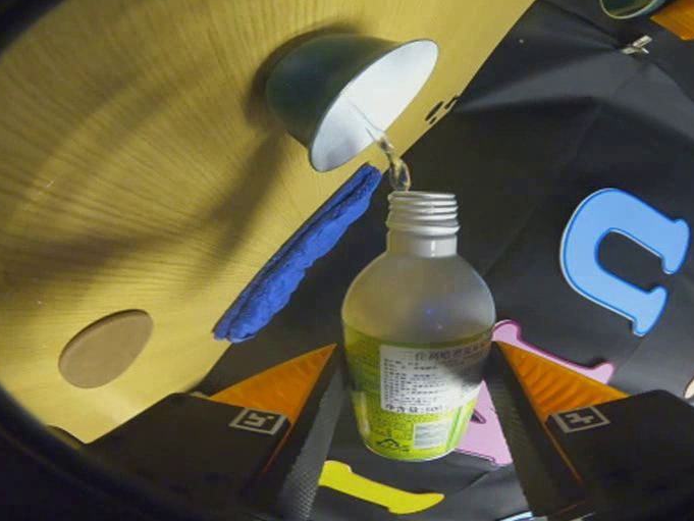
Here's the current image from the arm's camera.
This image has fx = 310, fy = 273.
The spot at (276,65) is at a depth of 107mm.
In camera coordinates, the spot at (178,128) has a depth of 97mm.
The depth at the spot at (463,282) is 111mm.
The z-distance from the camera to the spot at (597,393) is 70mm.
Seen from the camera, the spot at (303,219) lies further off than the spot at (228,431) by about 290mm.
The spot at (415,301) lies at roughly 107mm from the camera.
